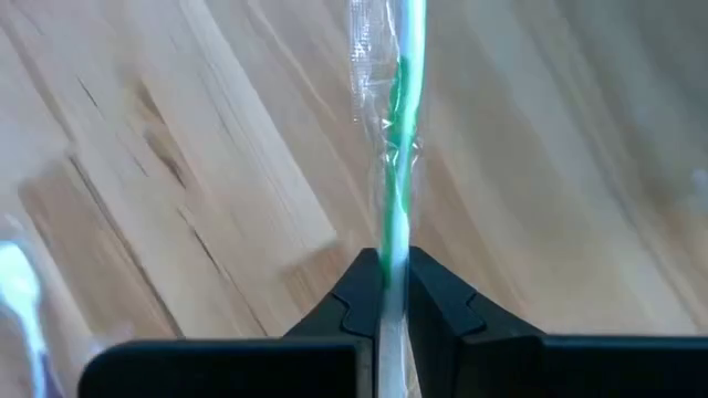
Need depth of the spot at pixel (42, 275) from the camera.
That's 172 mm.
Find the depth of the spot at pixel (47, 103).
Roughly 168 mm.
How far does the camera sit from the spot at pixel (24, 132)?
Around 171 mm.
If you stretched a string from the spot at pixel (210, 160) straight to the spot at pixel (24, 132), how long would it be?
Estimated: 99 mm.
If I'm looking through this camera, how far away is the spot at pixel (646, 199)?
The spot at pixel (646, 199) sits about 128 mm away.
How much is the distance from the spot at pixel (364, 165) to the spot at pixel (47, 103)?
Around 156 mm.
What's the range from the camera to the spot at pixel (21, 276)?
174 mm from the camera.
